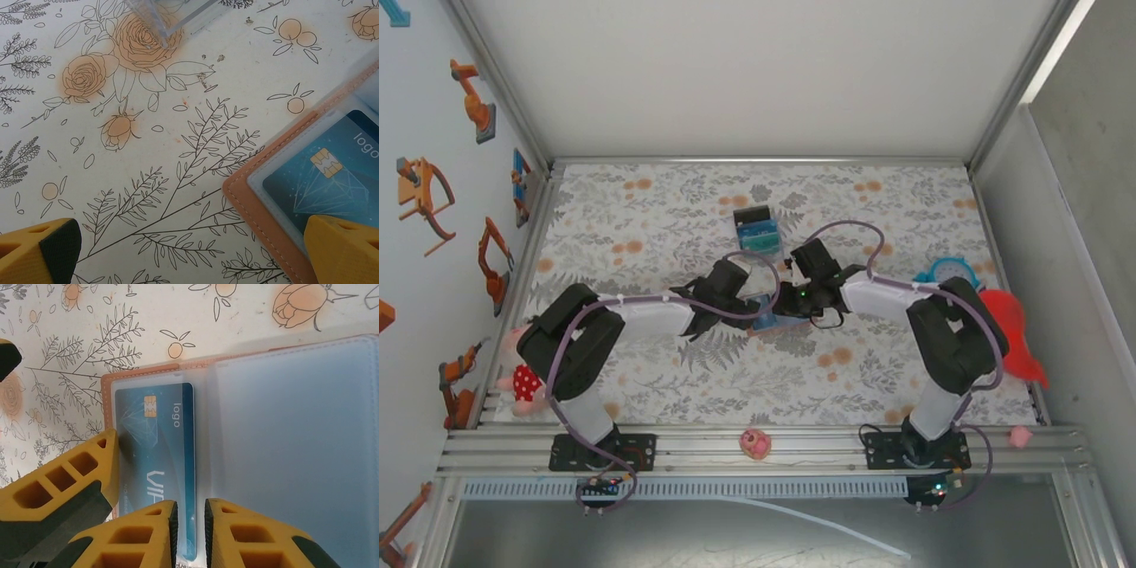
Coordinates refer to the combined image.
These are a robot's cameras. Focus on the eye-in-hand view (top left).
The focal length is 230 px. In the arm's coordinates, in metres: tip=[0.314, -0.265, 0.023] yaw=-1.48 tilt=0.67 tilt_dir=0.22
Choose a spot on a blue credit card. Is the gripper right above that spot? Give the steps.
Blue credit card: at (332, 178)
Going straight down, the gripper lands at: (195, 224)
Gap right in the picture ≈ 0.059 m
Gap up in the picture ≈ 0.019 m
Picture right, in the arm's axes = (cos(yaw), sin(yaw)) = (cos(-1.48), sin(-1.48)) = (0.091, -0.996)
Picture up, in the arm's axes = (-sin(yaw), cos(yaw)) = (0.996, 0.091)
Move = gap right × picture right + gap up × picture up = 0.059 × (0.091, -0.996) + 0.019 × (0.996, 0.091) = (0.024, -0.057) m
Goal = tip + move = (0.314, -0.265) + (0.024, -0.057) = (0.338, -0.322) m
Length of the move = √(0.024² + (-0.057)²) = 0.062 m
Lined up (within 0.02 m)? 0.062 ≥ 0.02, so no
